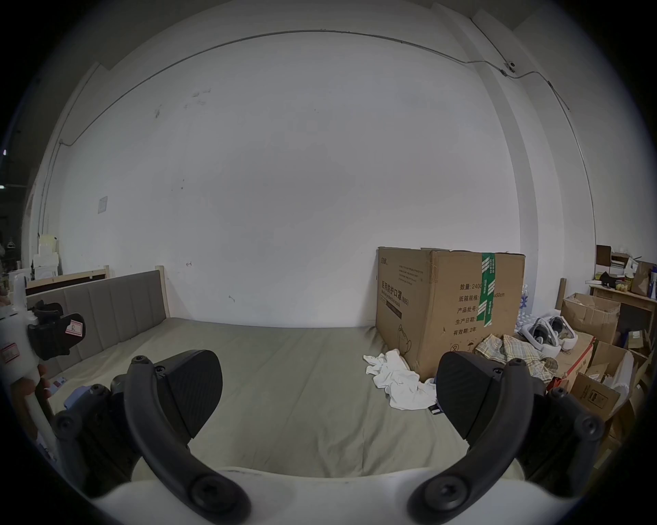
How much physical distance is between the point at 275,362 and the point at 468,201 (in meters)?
1.563

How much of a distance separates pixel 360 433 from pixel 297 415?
192 millimetres

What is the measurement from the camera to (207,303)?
1.142m

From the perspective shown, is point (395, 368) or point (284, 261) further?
point (284, 261)

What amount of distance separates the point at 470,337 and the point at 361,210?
34.65 inches

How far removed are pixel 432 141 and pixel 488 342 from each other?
1299 millimetres

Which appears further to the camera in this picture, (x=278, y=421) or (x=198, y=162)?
(x=198, y=162)

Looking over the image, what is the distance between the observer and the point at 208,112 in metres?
1.023

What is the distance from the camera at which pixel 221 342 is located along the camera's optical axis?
0.871m

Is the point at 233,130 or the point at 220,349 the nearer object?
the point at 220,349

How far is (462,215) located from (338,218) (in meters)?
0.884

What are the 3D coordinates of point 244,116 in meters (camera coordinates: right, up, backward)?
(-0.594, 1.050, -1.044)

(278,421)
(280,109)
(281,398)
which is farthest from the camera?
(280,109)

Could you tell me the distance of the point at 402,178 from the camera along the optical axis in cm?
110.7

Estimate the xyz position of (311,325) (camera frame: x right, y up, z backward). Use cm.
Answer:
(-10.7, -39.1, -117.6)

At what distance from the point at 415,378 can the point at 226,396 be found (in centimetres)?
64.5

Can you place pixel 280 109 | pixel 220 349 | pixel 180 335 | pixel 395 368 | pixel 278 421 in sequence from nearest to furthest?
1. pixel 278 421
2. pixel 395 368
3. pixel 220 349
4. pixel 180 335
5. pixel 280 109

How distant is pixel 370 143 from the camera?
108.2 cm

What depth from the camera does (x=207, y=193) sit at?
1085 millimetres

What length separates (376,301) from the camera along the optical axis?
1.180 metres

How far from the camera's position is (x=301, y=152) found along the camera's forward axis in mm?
1083

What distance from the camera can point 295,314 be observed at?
1168mm

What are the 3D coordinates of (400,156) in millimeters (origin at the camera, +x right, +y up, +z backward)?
(469, 697, -1091)
